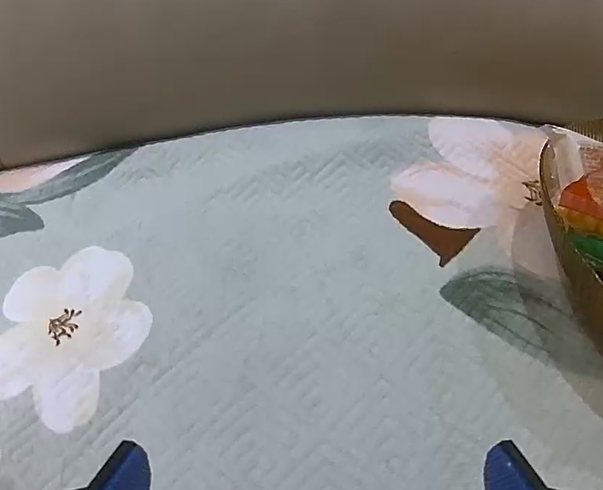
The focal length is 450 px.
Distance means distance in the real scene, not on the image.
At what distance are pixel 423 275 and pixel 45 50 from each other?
356 millimetres

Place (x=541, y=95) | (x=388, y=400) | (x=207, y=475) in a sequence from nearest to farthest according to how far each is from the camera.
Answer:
1. (x=207, y=475)
2. (x=388, y=400)
3. (x=541, y=95)

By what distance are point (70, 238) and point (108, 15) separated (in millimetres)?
184

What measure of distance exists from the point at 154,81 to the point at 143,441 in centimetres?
28.3

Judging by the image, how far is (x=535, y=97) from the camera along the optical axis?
0.37 metres

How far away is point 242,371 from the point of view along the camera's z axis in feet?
0.78

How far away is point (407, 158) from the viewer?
0.36 meters

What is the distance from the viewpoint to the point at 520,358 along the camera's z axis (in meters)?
0.23

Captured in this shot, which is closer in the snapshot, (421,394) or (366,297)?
(421,394)

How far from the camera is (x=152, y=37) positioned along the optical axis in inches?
12.86

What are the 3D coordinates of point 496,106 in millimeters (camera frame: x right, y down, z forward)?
(175, -134, 378)

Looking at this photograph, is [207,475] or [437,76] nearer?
[207,475]

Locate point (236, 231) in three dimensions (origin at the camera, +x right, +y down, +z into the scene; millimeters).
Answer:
(-45, -10, 313)

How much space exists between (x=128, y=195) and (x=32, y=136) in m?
0.14

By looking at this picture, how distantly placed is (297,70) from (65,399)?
294 mm

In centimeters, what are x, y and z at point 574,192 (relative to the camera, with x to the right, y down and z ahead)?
(15.8, -3.7, 23.2)

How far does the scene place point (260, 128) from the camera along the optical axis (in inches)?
14.97

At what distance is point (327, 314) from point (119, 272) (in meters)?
0.15

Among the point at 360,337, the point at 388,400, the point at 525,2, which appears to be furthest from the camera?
the point at 525,2

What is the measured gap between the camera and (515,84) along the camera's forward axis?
36.0 cm

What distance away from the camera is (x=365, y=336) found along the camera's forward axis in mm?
247

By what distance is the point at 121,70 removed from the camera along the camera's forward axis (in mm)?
344

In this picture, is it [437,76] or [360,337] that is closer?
[360,337]
